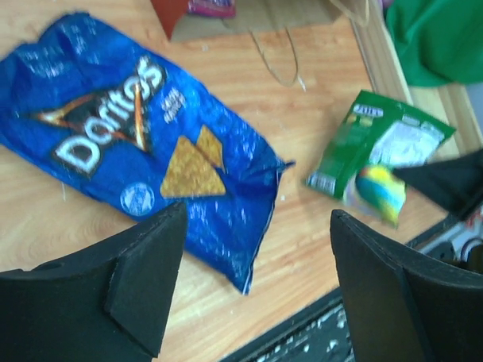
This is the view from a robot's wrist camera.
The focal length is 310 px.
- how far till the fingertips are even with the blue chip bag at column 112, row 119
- The along-axis distance from the fingertips to the blue chip bag works out to 15 centimetres.
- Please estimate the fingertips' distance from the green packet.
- The separation between the fingertips and the green packet measures 28 centimetres.
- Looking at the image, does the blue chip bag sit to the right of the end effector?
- no
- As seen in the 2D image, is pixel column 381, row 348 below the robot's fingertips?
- Yes.
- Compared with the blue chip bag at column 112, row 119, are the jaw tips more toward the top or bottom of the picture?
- The jaw tips are closer to the bottom edge than the blue chip bag at column 112, row 119.
